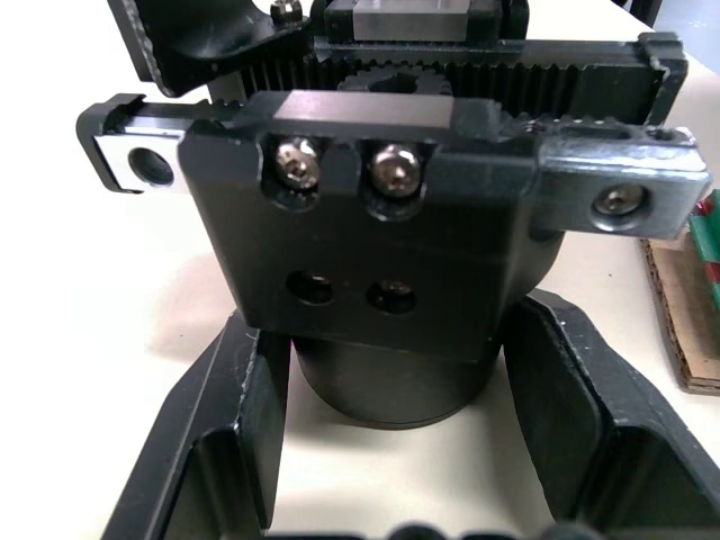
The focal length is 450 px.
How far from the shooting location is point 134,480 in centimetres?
5.3

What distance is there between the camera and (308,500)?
0.08 meters

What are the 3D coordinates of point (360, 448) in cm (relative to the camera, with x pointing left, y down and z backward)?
(0.0, 3.6, -8.6)

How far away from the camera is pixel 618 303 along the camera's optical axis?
0.11m

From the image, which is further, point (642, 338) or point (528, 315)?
point (642, 338)

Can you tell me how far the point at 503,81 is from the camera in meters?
0.07

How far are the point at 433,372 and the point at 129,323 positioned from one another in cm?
7.5

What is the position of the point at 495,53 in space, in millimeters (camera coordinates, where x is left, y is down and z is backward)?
(-20, -31, -66)

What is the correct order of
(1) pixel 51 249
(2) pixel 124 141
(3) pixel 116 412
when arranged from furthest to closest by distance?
(1) pixel 51 249 → (3) pixel 116 412 → (2) pixel 124 141

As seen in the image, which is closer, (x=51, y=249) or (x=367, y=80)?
(x=367, y=80)

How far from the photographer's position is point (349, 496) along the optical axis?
8.0cm

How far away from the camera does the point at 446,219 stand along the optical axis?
0.05 m

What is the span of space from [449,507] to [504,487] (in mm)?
11

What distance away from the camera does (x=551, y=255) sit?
6.1 centimetres

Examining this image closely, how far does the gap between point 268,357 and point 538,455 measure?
1.81 inches

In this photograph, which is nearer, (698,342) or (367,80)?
(367,80)

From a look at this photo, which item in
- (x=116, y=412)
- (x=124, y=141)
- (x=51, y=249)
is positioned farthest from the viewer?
(x=51, y=249)

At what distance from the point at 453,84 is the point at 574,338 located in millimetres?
42

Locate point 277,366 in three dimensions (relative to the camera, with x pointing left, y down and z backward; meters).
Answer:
(0.014, 0.017, -0.075)

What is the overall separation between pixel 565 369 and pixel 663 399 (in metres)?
0.01

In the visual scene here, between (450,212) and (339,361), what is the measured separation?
1.37 inches

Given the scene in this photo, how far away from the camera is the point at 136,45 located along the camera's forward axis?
0.06 meters

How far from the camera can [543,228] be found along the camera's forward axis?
0.06 metres
